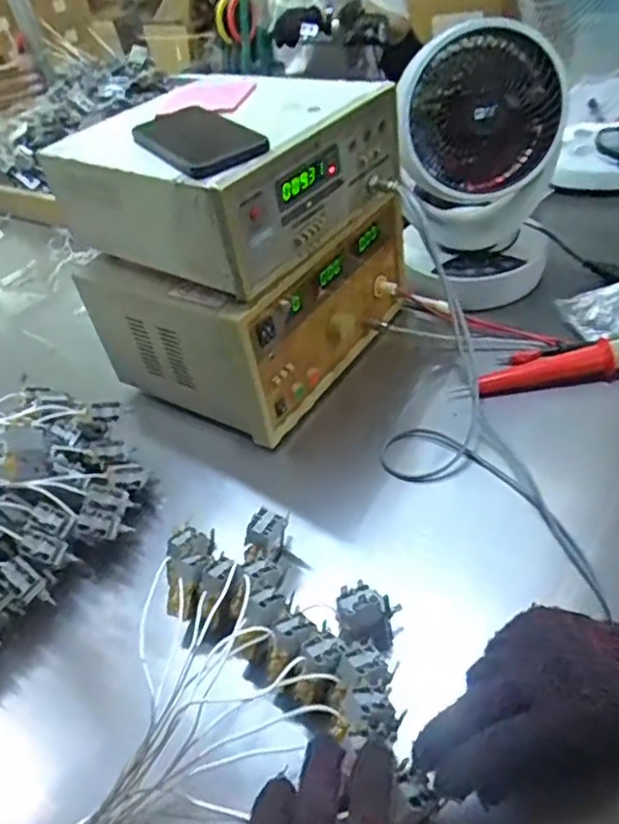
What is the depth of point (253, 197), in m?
0.603
